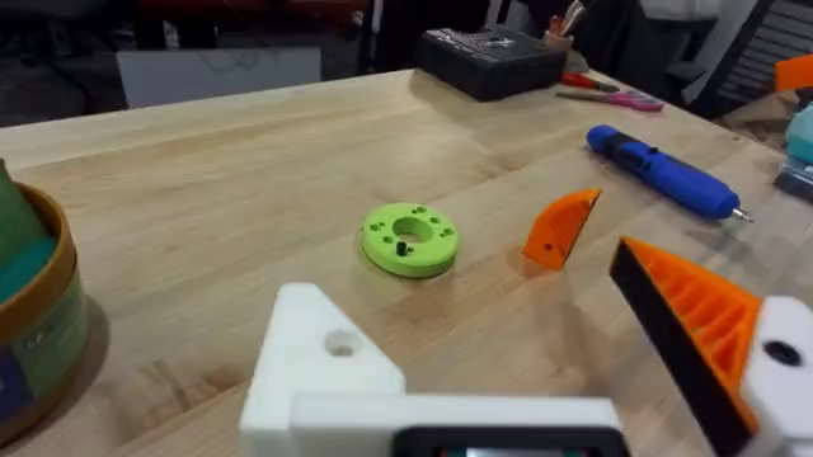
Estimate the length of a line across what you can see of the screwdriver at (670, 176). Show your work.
Real size ≈ 4.4 cm
Edges: (661, 192), (679, 161)
Apparent size = sqrt((679 - 661)^2 + (192 - 161)^2) = 36 px
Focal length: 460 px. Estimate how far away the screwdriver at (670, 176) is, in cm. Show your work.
Depth = focal length * real size / apparent size = 460 * 4.4 / 36 = 56.2 cm
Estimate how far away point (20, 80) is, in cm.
234.9
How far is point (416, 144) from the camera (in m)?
0.60
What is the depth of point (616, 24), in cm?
158.5
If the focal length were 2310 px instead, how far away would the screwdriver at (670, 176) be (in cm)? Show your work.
Depth = focal length * real size / apparent size = 2310 * 4.4 / 36 = 282.3 cm
